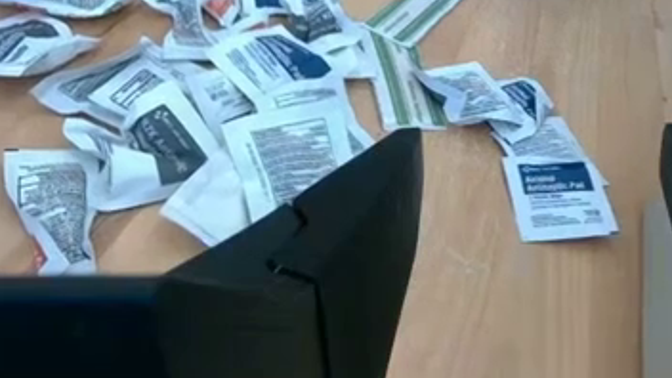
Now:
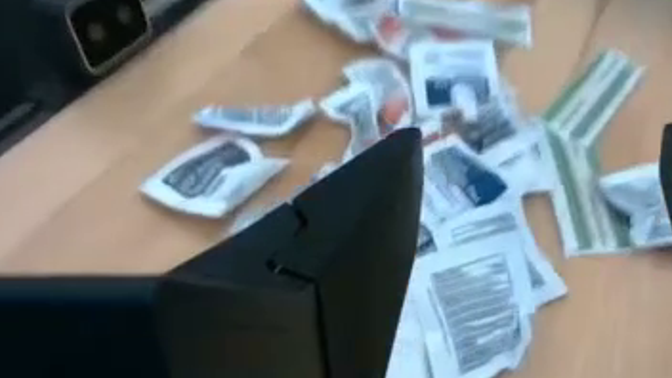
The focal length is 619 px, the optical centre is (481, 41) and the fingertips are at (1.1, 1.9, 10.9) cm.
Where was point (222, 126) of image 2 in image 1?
[25, 4]
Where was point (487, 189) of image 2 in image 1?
[311, 70]
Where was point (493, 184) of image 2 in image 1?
[316, 66]
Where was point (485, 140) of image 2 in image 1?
[312, 33]
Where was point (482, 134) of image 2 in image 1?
[308, 28]
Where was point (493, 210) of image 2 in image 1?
[315, 84]
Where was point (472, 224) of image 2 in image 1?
[294, 93]
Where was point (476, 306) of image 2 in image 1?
[295, 158]
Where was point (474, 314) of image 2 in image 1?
[293, 164]
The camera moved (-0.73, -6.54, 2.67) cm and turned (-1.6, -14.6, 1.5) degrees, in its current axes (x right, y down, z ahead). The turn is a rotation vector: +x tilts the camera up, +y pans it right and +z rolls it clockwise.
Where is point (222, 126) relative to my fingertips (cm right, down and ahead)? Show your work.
Same point in image 1: (25, 4)
Lens distortion: small
Corrected for the turn = (25, 4) rotated by (1.6, 14.6, -1.5) degrees = (232, 1)
Disparity in y = 1 - 126 = -125 px
Pixels from centre = 1 - 41 = -40 px
Depth = (focal length * move down - pixels from centre * move ahead) / disparity = (619 * (-6.54) - (-40) * 2.67) / (-125) = (-4048.26 - (-106.8)) / (-125) = -3941.46 / (-125) = 31.5 cm
Right of the camera = (x - centre x) * depth / focal length = (222 - 481) * 31.5 / 619 = -13.2 cm
Down from the camera = (y - centre y) * depth / focal length = (126 - 41) * 31.5 / 619 = 4.3 cm
Offset = (right, down, depth) - fingertips = (-13.2, 4.3, 31.5) - (1.1, 1.9, 10.9) = (-14.3, 2.4, 20.6) cm
Between the fingers? no
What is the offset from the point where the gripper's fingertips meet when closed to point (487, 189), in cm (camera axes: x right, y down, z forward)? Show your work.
Same point in image 1: (311, 70)
Lens distortion: small
Corrected for the turn = (311, 70) rotated by (1.6, 14.6, -1.5) degrees = (473, 54)
Disparity in y = 54 - 189 = -135 px
Pixels from centre = 54 - 41 = 13 px
Depth = (focal length * move down - pixels from centre * move ahead) / disparity = (619 * (-6.54) - 13 * 2.67) / (-135) = (-4048.26 - 34.71) / (-135) = -4082.97 / (-135) = 30.2 cm
Right of the camera = (x - centre x) * depth / focal length = (487 - 481) * 30.2 / 619 = 0.3 cm
Down from the camera = (y - centre y) * depth / focal length = (189 - 41) * 30.2 / 619 = 7.2 cm
Offset = (right, down, depth) - fingertips = (0.3, 7.2, 30.2) - (1.1, 1.9, 10.9) = (-0.8, 5.3, 19.3) cm
Between the fingers? no
